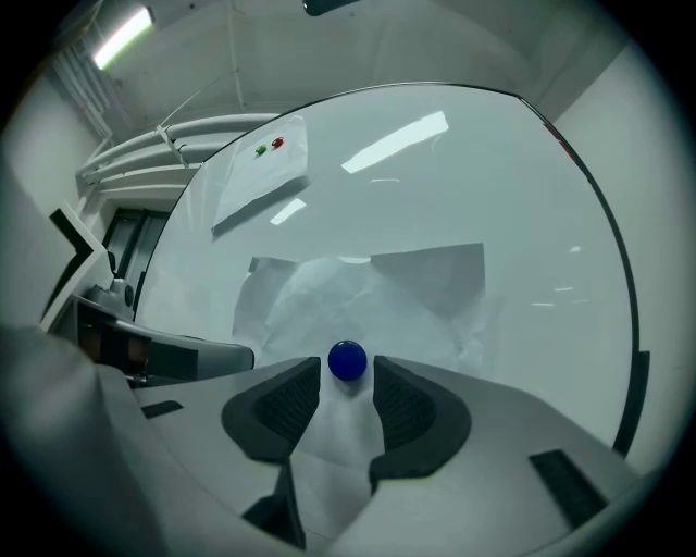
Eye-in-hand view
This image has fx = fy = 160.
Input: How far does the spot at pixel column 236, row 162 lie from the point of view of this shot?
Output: 33.1 cm
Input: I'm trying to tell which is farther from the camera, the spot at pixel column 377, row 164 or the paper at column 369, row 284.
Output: The spot at pixel column 377, row 164
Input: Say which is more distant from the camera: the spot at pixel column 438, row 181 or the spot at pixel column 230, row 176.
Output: The spot at pixel column 230, row 176
